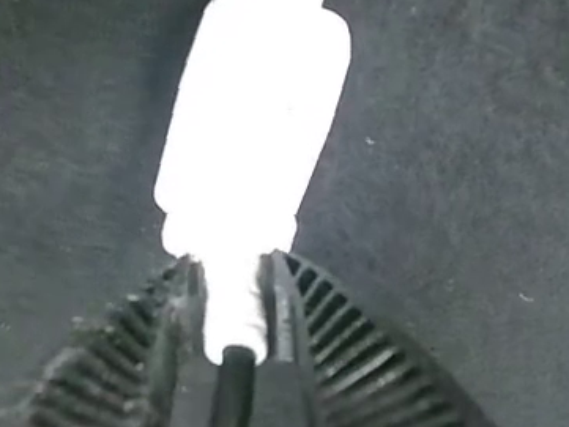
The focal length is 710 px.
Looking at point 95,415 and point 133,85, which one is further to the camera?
point 133,85

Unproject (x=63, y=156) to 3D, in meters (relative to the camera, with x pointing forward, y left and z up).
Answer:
(0.165, 0.051, 0.013)

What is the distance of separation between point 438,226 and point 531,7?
56 millimetres

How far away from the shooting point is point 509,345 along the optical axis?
0.198m

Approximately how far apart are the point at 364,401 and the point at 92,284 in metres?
0.107

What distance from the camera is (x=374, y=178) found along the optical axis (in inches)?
6.72

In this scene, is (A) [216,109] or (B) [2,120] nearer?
(A) [216,109]

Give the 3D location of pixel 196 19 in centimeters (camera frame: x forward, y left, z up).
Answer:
(15.0, 1.9, 4.1)

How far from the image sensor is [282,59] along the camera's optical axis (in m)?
0.137

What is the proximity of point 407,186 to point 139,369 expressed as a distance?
0.298 feet

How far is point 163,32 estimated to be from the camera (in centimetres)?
15.1

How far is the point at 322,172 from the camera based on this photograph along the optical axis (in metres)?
0.169

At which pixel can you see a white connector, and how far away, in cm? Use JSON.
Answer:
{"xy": [254, 118], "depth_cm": 13.8}

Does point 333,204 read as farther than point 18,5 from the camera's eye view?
Yes

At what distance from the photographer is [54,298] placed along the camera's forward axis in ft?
0.606

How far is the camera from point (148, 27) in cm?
15.1

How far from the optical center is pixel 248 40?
135mm

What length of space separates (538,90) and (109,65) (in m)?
0.096
